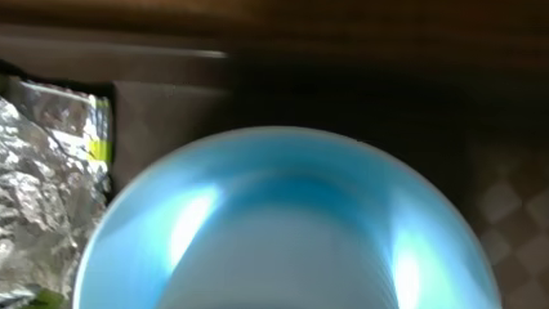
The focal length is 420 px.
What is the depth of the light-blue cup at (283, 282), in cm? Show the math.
True size ≈ 11.2 cm
Endpoints: (78, 282), (494, 284)
Size in the image = √((494 - 78)² + (284 - 282)²) = 416 px
Depth = focal length × true size / size in the image = 420 × 11.2 / 416 = 11.3 cm
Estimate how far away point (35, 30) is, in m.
0.15
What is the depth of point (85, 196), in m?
0.16
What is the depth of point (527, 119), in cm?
14.2
